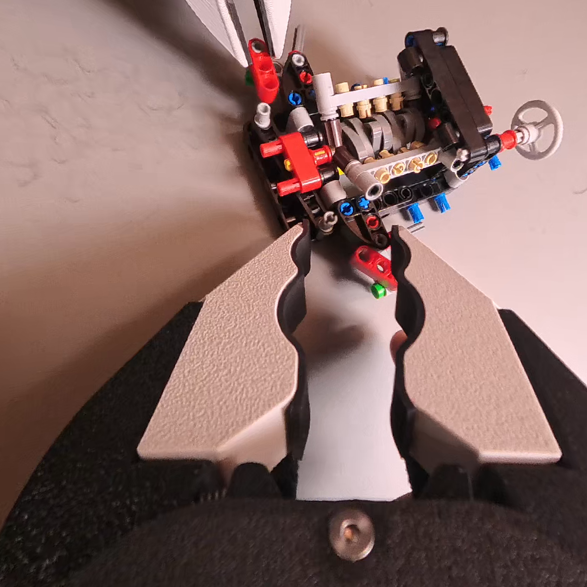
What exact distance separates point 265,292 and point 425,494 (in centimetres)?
5.9

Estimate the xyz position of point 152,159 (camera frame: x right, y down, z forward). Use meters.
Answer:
(-0.055, -0.055, 0.163)

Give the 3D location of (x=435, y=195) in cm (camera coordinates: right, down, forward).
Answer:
(6.2, -4.3, 15.6)

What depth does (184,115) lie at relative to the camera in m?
0.17

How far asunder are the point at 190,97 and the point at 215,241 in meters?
0.06

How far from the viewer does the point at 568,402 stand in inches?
2.58

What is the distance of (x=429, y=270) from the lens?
0.10 metres

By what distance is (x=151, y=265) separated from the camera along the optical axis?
0.16 metres

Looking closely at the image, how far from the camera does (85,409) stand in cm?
7.8

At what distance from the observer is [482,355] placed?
3.02 inches

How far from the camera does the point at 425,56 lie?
13.2cm

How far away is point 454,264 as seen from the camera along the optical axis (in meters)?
0.17

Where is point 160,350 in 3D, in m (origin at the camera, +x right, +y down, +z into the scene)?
(-0.027, 0.011, 0.088)

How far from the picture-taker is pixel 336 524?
0.176ft
